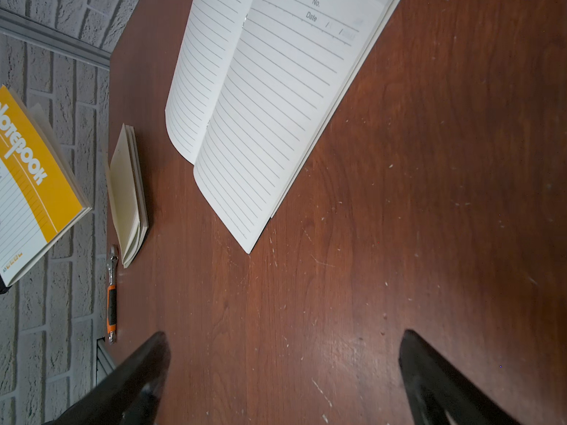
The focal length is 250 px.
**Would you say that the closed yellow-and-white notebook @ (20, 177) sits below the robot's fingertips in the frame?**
No.

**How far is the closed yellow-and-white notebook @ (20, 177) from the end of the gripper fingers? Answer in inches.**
15.5 inches.

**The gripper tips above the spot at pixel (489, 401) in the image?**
Yes.

